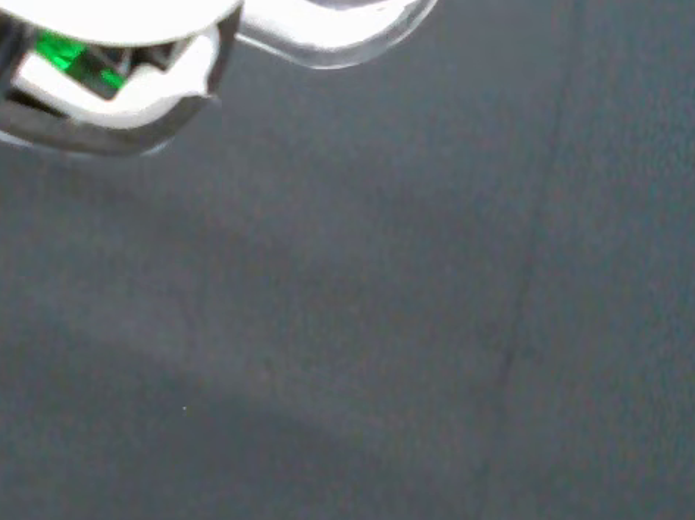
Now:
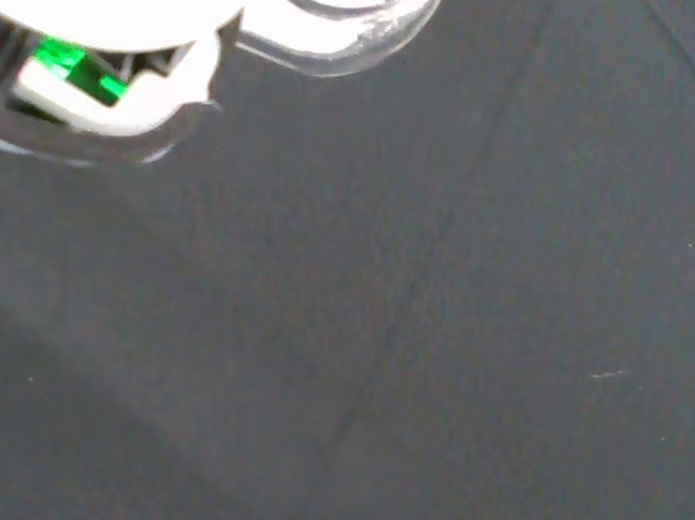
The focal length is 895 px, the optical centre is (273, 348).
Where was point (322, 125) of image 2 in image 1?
[392, 92]
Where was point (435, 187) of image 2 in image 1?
[530, 109]
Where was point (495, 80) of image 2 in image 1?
out of view
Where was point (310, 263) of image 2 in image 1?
[421, 224]
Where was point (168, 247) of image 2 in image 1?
[275, 253]
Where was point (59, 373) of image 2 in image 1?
[209, 396]
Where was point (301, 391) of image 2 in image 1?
[450, 347]
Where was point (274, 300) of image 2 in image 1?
[394, 269]
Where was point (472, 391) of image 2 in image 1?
[639, 295]
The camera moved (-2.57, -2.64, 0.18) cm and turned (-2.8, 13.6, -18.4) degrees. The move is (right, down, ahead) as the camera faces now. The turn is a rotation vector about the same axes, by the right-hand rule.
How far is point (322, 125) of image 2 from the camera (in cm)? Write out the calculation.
Match in image 1: (392, 92)
Lens distortion: small
Corrected for the turn = (392, 92) rotated by (2.8, -13.6, 18.4) degrees = (264, 66)
Parallax in y = 66 - 125 = -59 px
Pixels from centre = 66 - 348 = -282 px
Depth = (focal length * move down - pixels from centre * move ahead) / parallax = (895 * (-2.64) - (-282) * 0.18) / (-59) = (-2362.8 - (-50.76)) / (-59) = -2312.04 / (-59) = 39.2 cm
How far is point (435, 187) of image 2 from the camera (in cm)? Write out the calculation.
Match in image 1: (530, 109)
Lens distortion: small
Corrected for the turn = (530, 109) rotated by (2.8, -13.6, 18.4) degrees = (382, 132)
Parallax in y = 132 - 187 = -55 px
Pixels from centre = 132 - 348 = -216 px
Depth = (focal length * move down - pixels from centre * move ahead) / parallax = (895 * (-2.64) - (-216) * 0.18) / (-55) = (-2362.8 - (-38.88)) / (-55) = -2323.92 / (-55) = 42.3 cm
